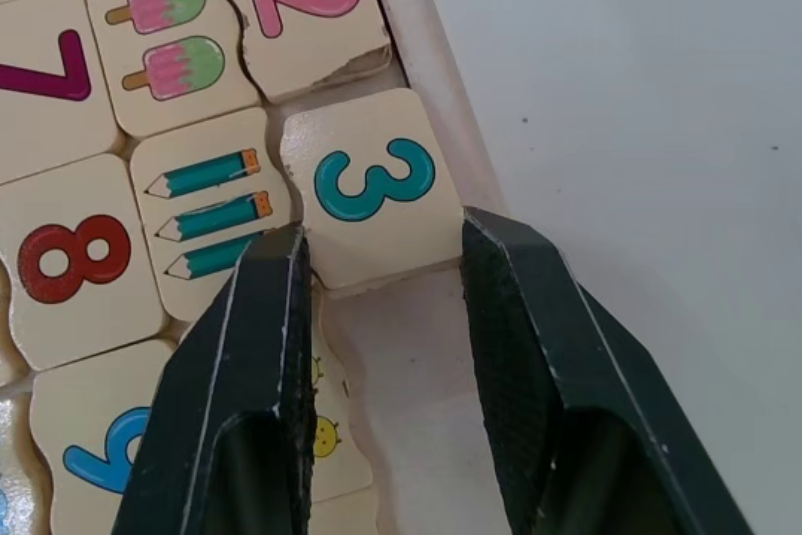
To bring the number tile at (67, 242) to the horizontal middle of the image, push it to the right.
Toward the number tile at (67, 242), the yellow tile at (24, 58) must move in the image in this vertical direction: down.
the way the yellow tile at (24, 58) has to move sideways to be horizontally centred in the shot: right.
